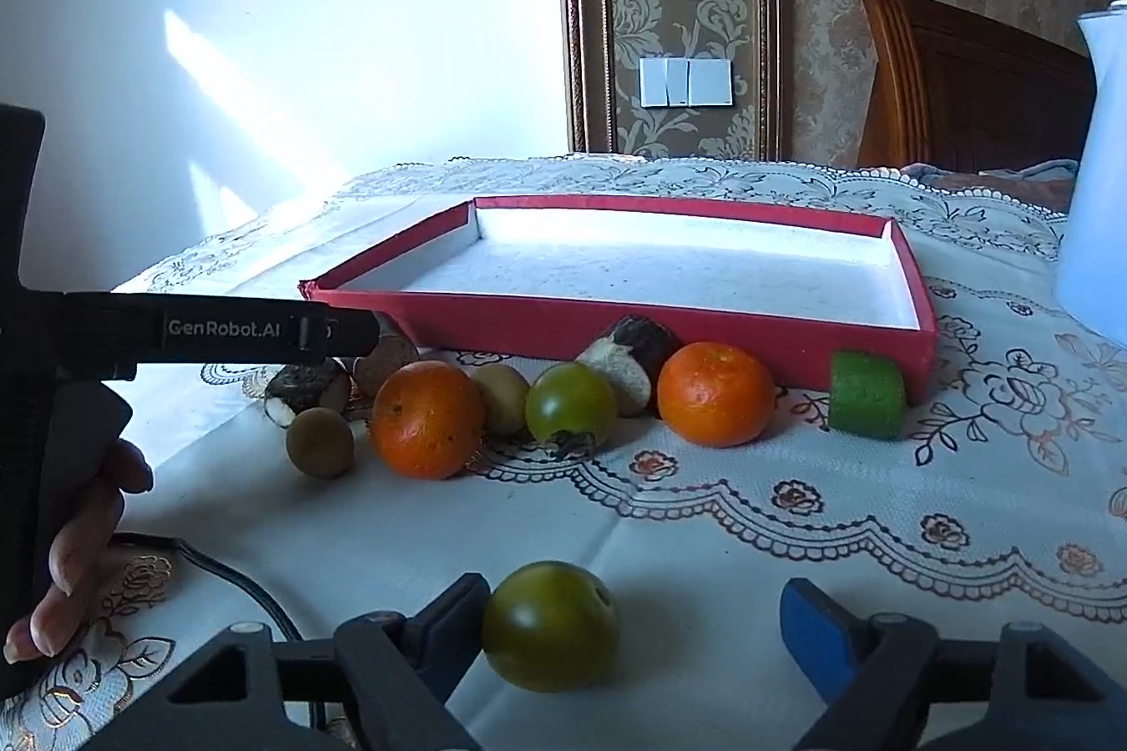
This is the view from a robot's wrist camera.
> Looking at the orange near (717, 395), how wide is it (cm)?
Around 4 cm across.
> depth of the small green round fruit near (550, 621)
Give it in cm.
The small green round fruit near (550, 621) sits about 12 cm away.
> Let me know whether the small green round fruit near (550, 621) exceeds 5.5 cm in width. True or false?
false
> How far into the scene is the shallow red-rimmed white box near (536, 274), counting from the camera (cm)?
Somewhere near 39 cm.
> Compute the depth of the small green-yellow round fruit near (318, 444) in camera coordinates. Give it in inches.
9 in from the camera.
